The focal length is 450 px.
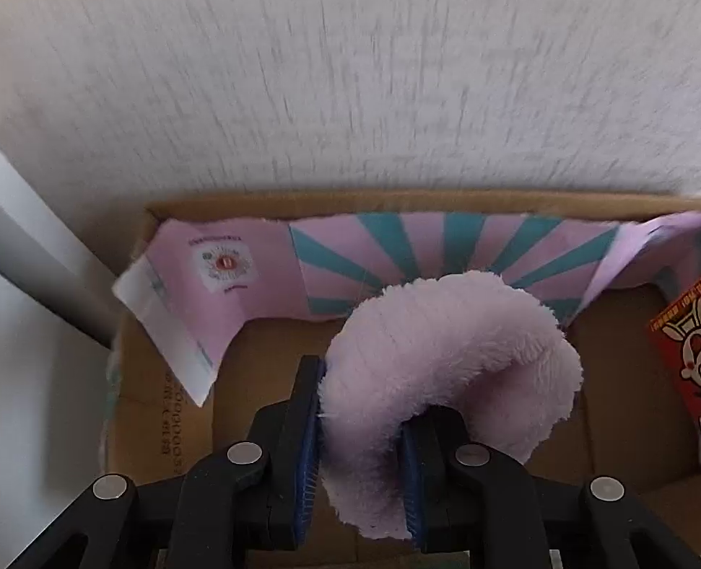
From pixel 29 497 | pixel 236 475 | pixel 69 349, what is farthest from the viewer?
pixel 69 349

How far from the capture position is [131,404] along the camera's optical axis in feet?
0.515

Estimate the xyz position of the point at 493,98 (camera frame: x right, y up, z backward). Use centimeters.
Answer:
(5.3, 6.9, -14.9)

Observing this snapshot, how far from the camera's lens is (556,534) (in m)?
0.064

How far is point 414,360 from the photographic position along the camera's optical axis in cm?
8.7

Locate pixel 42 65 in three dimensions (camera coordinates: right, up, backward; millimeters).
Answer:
(-116, 79, -121)

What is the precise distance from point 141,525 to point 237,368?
0.176m

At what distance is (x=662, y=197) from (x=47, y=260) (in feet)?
0.970

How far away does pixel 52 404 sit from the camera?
0.627 feet

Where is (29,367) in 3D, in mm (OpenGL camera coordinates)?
(-161, -44, -178)

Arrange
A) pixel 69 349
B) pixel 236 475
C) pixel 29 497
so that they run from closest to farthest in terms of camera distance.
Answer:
pixel 236 475
pixel 29 497
pixel 69 349

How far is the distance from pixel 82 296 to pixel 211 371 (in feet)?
0.263

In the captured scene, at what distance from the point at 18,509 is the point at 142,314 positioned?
12.4 cm

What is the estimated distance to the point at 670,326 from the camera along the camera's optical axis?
17.0 centimetres

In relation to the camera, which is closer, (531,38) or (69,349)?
(531,38)

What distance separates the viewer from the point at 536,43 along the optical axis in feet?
0.411

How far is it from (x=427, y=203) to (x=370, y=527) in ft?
0.418

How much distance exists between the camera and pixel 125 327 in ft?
0.530

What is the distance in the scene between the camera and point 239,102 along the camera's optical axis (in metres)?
0.150

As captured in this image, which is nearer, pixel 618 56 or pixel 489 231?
pixel 618 56

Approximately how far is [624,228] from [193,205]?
19.9 cm

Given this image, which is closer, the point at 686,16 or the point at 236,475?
the point at 236,475

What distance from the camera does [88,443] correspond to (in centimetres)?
21.5
